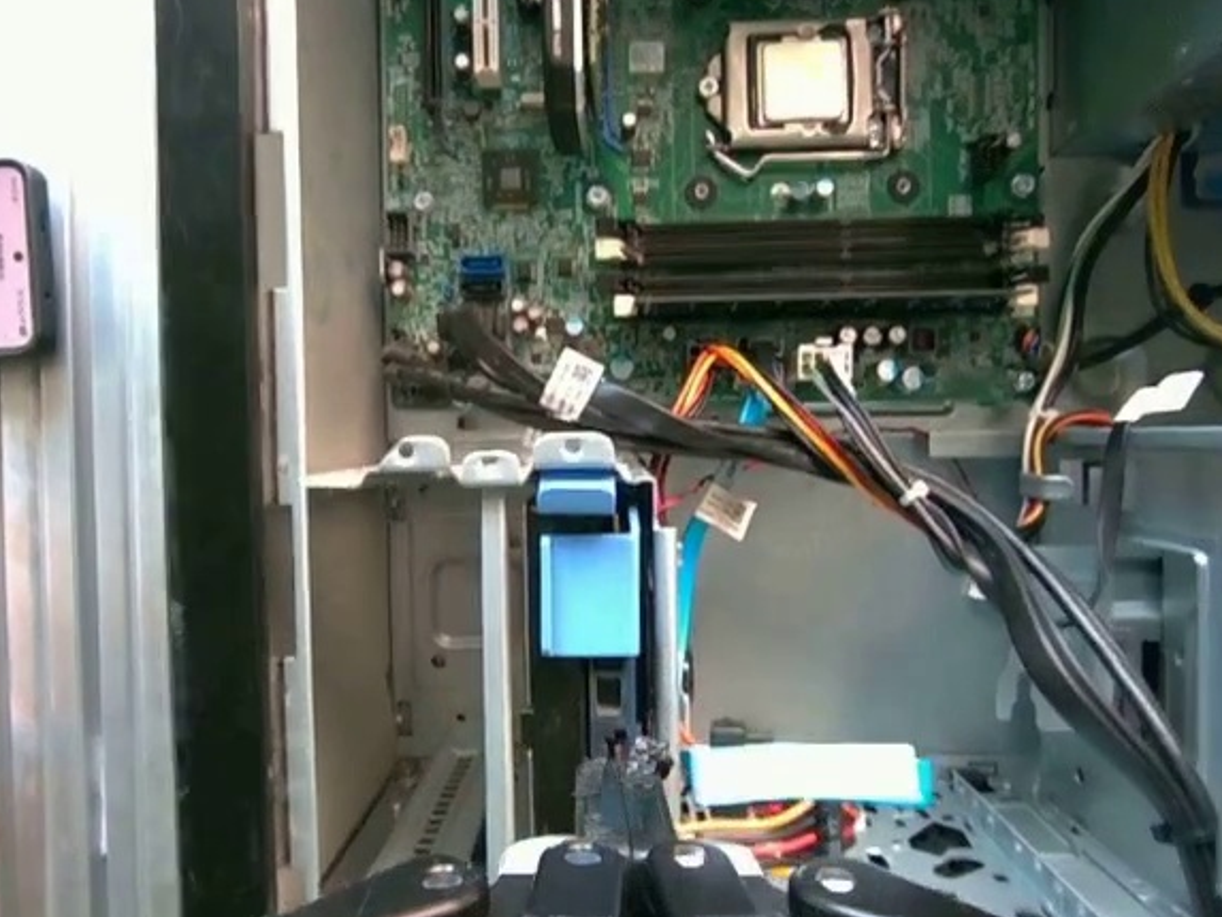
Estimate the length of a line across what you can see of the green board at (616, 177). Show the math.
Physical size ≈ 24.2 cm
Edges: (387, 177), (1037, 177)
Size in the image = 1037 − 387 = 650 px
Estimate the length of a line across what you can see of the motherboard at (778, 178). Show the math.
Physical size ≈ 24.4 cm
Edges: (387, 178), (1041, 178)
Size in the image = 1041 − 387 = 654 px
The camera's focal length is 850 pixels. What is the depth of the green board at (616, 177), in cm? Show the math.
Distance from the camera = focal length × physical size ÷ size in the image = 850 × 24.2 ÷ 650 = 31.6 cm
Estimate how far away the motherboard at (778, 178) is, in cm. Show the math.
Distance from the camera = focal length × physical size ÷ size in the image = 850 × 24.4 ÷ 654 = 31.7 cm
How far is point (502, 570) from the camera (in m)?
0.184
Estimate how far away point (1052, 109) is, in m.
0.318
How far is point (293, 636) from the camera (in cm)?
17.4
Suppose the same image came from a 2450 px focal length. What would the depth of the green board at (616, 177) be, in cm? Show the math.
Distance from the camera = focal length × physical size ÷ size in the image = 2450 × 24.2 ÷ 650 = 91.2 cm
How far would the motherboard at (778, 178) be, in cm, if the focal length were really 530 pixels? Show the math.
Distance from the camera = focal length × physical size ÷ size in the image = 530 × 24.4 ÷ 654 = 19.8 cm
